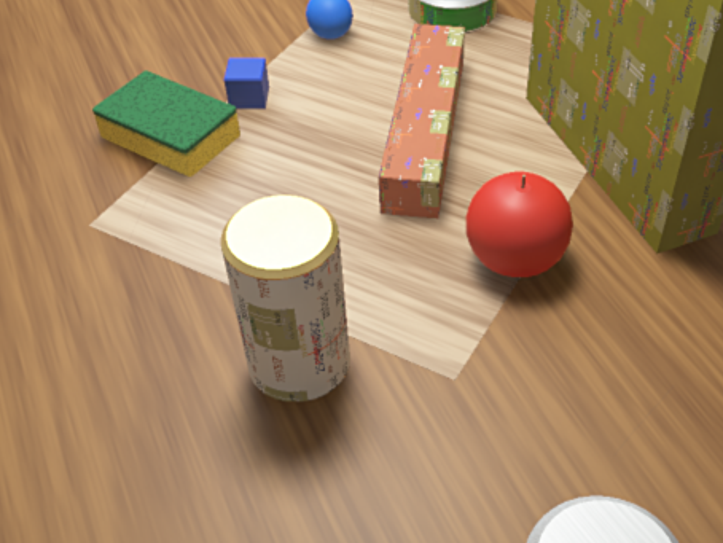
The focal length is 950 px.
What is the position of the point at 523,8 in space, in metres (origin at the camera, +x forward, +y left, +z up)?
(0.907, -0.156, 0.254)

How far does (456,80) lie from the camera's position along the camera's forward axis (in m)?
0.77

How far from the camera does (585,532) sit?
299 millimetres

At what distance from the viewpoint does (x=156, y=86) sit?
78.9 centimetres

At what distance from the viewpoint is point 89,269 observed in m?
0.69

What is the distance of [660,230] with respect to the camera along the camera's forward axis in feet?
2.17

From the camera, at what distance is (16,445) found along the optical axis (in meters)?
0.59

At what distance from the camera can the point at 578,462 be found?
561 mm

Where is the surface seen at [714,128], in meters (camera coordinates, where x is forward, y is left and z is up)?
(0.600, -0.229, 0.093)

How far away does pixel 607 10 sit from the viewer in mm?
643

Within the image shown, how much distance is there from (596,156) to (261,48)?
0.33 metres

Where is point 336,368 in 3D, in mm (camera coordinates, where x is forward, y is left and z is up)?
(592, 15, -61)

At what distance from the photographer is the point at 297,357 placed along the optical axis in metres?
0.56
